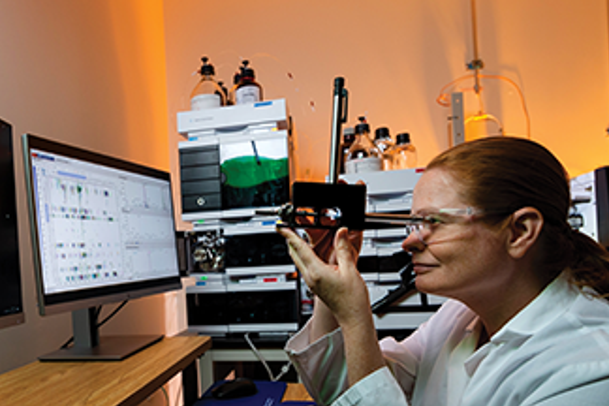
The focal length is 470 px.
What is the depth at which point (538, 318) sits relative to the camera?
70 cm

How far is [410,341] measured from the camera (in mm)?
1052

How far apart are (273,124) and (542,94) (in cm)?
143

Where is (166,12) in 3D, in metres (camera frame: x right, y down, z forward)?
(-0.76, -1.01, 2.58)

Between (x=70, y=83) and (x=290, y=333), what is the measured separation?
110 cm

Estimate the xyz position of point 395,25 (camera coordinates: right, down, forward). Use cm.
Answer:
(41, -84, 251)

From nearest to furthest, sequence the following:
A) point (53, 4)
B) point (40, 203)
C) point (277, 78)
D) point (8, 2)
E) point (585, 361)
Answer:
point (585, 361), point (40, 203), point (8, 2), point (53, 4), point (277, 78)

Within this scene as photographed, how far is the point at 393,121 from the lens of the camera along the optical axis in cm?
246

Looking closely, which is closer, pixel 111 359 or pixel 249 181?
pixel 111 359

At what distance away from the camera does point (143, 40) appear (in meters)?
2.25

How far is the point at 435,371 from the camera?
95 cm

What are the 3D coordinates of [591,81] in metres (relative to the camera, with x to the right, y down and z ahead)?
(1.27, -0.53, 2.46)

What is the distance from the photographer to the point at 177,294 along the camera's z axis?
2272mm

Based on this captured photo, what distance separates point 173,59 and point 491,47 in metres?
1.56

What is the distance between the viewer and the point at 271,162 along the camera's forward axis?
5.44 feet

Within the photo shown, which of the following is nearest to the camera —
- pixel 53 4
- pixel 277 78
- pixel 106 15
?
pixel 53 4

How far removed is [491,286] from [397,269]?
2.76 ft

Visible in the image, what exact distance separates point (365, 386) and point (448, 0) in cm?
233

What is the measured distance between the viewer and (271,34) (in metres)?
2.53

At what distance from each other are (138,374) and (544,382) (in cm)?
61

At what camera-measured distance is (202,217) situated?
163 cm

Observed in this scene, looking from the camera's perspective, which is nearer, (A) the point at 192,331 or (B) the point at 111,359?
(B) the point at 111,359

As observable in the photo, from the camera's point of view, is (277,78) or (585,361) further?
(277,78)
